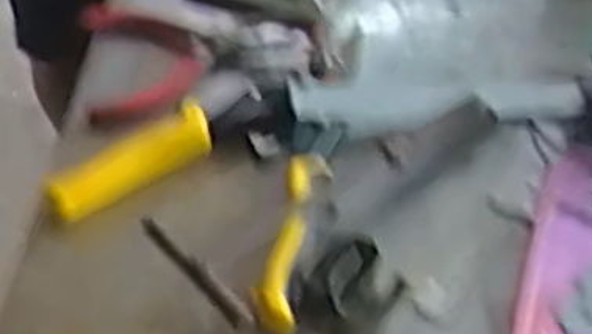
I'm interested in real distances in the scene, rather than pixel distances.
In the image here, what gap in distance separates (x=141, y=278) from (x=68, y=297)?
38mm

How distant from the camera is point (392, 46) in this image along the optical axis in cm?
73.3

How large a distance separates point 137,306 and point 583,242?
0.804 ft

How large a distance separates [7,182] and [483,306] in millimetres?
1244

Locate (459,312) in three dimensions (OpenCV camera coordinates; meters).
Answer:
(0.083, 0.074, 0.526)

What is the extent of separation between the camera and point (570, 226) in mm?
576

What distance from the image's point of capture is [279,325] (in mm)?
506

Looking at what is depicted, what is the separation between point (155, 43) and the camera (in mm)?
683

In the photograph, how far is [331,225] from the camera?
1.852ft

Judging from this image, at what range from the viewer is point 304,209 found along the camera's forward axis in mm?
552

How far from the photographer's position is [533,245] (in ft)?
1.84

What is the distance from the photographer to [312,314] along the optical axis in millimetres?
529

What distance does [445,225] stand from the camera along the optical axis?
57.7cm

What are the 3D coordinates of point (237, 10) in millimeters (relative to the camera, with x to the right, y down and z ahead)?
(-41, -109, 713)

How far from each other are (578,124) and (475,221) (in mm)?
103

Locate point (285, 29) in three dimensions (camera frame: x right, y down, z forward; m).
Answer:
(-0.007, -0.092, 0.682)

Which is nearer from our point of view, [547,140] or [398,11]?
[547,140]

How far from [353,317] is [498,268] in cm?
9.5

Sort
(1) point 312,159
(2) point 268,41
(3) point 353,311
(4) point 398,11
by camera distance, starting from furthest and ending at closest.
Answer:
(4) point 398,11
(2) point 268,41
(1) point 312,159
(3) point 353,311

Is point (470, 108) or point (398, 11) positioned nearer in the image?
point (470, 108)

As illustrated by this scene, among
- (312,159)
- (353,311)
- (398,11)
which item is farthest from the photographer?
(398,11)

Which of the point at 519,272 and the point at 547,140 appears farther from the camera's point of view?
the point at 547,140

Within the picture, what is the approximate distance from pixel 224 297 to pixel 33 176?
1206 millimetres
